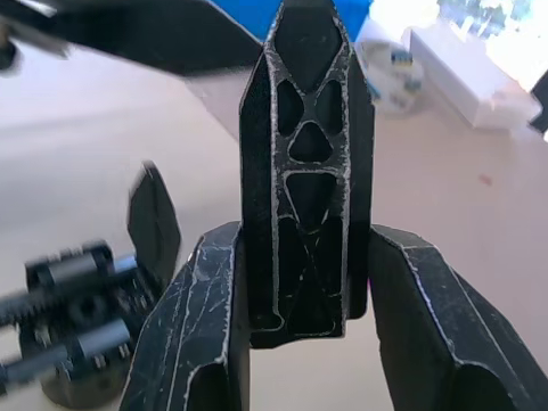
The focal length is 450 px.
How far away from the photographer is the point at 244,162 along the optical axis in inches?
3.44

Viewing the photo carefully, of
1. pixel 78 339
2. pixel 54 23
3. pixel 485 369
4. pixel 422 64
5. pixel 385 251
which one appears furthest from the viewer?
pixel 422 64

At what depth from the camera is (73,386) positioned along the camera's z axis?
0.621ft

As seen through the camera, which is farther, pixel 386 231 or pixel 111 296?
pixel 111 296

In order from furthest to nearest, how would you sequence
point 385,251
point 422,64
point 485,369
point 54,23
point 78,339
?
point 422,64 → point 78,339 → point 54,23 → point 385,251 → point 485,369

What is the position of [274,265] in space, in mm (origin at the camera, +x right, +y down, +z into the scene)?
(0, 12, 89)

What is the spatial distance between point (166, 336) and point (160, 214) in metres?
0.14

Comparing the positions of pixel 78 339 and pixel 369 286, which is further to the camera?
pixel 78 339

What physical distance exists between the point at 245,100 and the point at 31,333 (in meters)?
0.15

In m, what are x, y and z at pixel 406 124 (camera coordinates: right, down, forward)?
(0.135, -0.083, 0.449)

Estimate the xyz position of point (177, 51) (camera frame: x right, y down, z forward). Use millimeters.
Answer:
(-29, -46, 131)

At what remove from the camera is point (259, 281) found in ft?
0.29

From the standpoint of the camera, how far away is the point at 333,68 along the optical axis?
0.283 feet

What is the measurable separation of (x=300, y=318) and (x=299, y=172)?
3.0cm

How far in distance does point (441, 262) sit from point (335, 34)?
0.157ft

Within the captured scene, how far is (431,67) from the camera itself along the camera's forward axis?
0.52 m

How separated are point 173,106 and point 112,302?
22.1 cm

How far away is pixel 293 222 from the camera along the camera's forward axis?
8.7 centimetres

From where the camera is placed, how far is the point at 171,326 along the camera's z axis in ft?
0.21

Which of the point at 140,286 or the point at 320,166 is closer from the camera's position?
the point at 320,166

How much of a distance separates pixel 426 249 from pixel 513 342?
0.02 meters

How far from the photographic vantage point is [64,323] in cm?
19.0

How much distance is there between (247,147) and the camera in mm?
87
